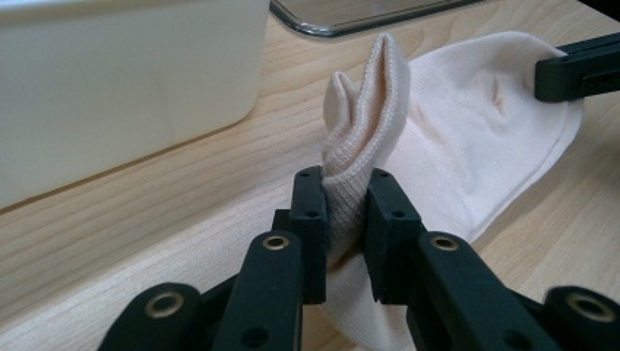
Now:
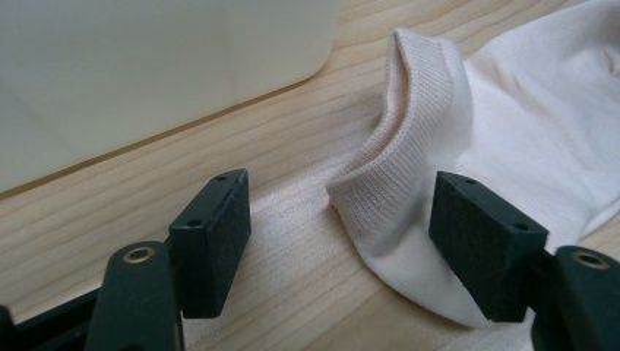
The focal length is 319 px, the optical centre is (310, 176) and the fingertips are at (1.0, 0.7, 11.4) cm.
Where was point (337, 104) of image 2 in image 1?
[262, 143]
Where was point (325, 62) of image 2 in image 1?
[251, 108]
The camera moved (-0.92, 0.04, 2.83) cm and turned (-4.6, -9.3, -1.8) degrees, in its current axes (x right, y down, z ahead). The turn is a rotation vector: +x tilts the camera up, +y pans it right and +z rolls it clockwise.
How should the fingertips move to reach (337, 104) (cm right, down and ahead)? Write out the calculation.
Match in image 1: (262, 143)
Lens distortion: small
With the camera's turn undone = (262, 143) rotated by (4.6, 9.3, 1.8) degrees = (315, 117)
Parallax in x = 315 − 337 = -22 px
Pixels from centre = 315 − 310 = 5 px
Depth = (focal length × move right − pixels from centre × move ahead) ÷ parallax = (319 × (-0.92) − 5 × 2.83) ÷ (-22) = (-293.48 − 14.15) ÷ (-22) = -307.63 ÷ (-22) = 14.0 cm
Right of the camera = (x − centre x) × depth ÷ focal length = (337 − 310) × 14.0 ÷ 319 = 1.2 cm
Down from the camera = (y − centre y) × depth ÷ focal length = (104 − 176) × 14.0 ÷ 319 = -3.2 cm
Offset = (right, down, depth) − fingertips = (1.2, -3.2, 14.0) − (1.0, 0.7, 11.4) = (0.2, -3.9, 2.6) cm
Between the fingers? no
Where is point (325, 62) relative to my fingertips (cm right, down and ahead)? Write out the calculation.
Match in image 1: (251, 108)
Lens distortion: small
With the camera's turn undone = (251, 108) rotated by (4.6, 9.3, 1.8) degrees = (305, 81)
Parallax in x = 305 − 325 = -20 px
Pixels from centre = 305 − 310 = -5 px
Depth = (focal length × move right − pixels from centre × move ahead) ÷ parallax = (319 × (-0.92) − (-5) × 2.83) ÷ (-20) = (-293.48 − (-14.15)) ÷ (-20) = -279.33 ÷ (-20) = 14.0 cm
Right of the camera = (x − centre x) × depth ÷ focal length = (325 − 310) × 14.0 ÷ 319 = 0.7 cm
Down from the camera = (y − centre y) × depth ÷ focal length = (62 − 176) × 14.0 ÷ 319 = -5.0 cm
Offset = (right, down, depth) − fingertips = (0.7, -5.0, 14.0) − (1.0, 0.7, 11.4) = (-0.3, -5.7, 2.6) cm
Between the fingers? no
